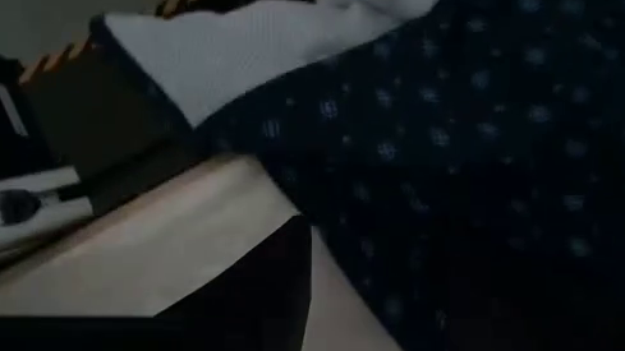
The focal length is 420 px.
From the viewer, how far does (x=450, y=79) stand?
133 mm

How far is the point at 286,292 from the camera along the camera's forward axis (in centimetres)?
7.9

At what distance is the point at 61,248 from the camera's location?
13.3 centimetres

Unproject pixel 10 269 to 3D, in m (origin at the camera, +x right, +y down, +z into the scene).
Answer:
(-0.093, 0.029, 0.132)

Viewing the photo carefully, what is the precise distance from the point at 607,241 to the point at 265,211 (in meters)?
0.108

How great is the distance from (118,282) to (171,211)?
0.028 meters

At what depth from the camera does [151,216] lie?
132mm

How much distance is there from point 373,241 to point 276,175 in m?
0.036

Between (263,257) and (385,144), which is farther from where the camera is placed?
(385,144)

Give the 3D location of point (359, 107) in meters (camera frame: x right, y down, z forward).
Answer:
(0.015, -0.022, 0.131)

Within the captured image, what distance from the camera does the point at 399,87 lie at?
0.133 meters

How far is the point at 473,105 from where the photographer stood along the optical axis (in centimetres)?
13.1

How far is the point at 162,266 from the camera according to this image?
0.132 metres

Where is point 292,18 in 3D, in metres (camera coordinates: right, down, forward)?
(-0.007, -0.054, 0.140)

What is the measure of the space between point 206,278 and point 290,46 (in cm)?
8.0

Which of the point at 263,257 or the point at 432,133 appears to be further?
the point at 432,133

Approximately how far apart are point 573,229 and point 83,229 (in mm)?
154

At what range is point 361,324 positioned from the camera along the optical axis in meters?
0.129

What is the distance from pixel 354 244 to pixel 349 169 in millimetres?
23

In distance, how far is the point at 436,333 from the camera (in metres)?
0.119
